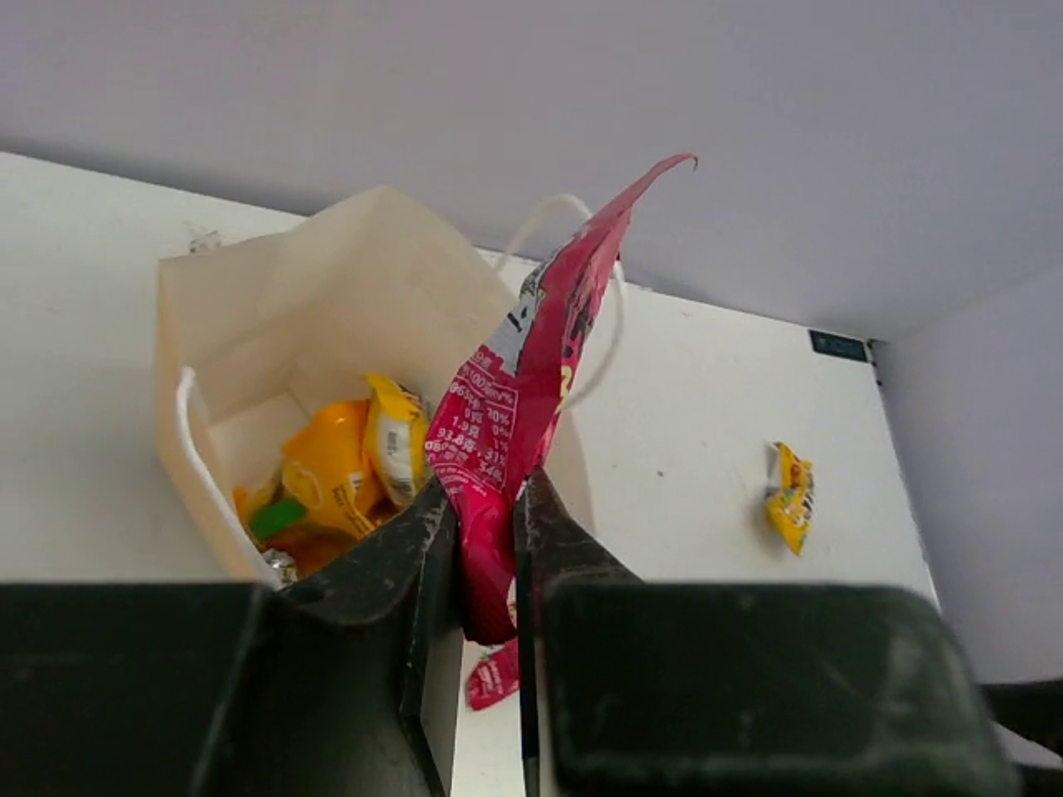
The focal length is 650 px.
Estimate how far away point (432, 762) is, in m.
0.085
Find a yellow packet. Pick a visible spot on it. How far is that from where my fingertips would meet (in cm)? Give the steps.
Where the fingertips would meet: pixel (495, 478), depth ≈ 14.9 cm
Yellow packet: pixel (791, 488), depth ≈ 70.1 cm
Forward = object depth - fingertip depth = 70.1 - 14.9 = 55.2 cm
Right of the fingertips ≈ 29.9 cm
Down from the fingertips ≈ 7.4 cm
Total distance = √(forward² + right² + down²) = √(55.2² + 29.9² + 7.4²) = 63.2 cm
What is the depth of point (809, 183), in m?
0.594
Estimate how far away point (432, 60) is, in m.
0.451
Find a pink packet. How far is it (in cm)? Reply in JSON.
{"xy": [495, 676], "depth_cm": 51.0}
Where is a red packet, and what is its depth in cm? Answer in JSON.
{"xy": [500, 407], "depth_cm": 13.3}
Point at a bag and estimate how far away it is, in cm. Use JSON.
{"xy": [274, 322], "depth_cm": 37.9}
